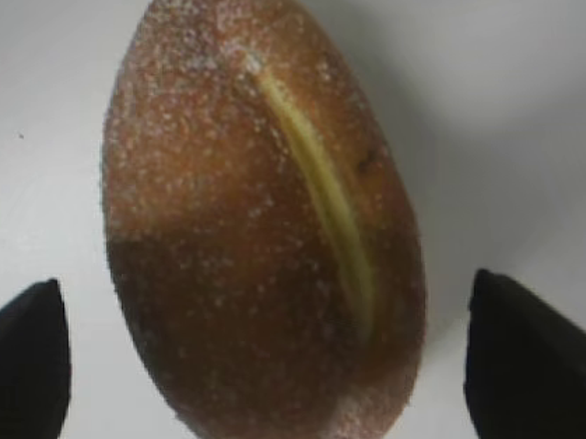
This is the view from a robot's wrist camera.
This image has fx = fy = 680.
What is the distance between the camera and the point at [406, 172]? In inches, please. Tell me briefly.
The range from the camera to the point at [406, 172] is 7.4 in.

What is the distance between the camera and the point at [558, 373]? In inches, please. Tell me briefly.
The range from the camera to the point at [558, 373] is 3.6 in.

What is the distance between the camera and the point at [302, 340]? In inches, please. Tell me briefly.
The range from the camera to the point at [302, 340] is 5.0 in.

What is the distance between the camera and the point at [87, 78]? In inches, please. Tell me briefly.
The range from the camera to the point at [87, 78] is 7.4 in.

